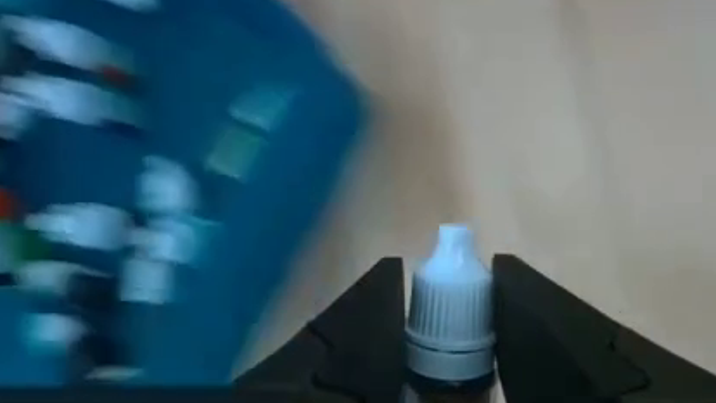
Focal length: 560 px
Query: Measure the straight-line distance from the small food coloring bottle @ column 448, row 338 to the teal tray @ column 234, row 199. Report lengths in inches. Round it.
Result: 4 in
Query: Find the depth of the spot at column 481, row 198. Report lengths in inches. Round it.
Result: 8 in
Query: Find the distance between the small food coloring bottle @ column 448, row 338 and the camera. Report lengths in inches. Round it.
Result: 4 in
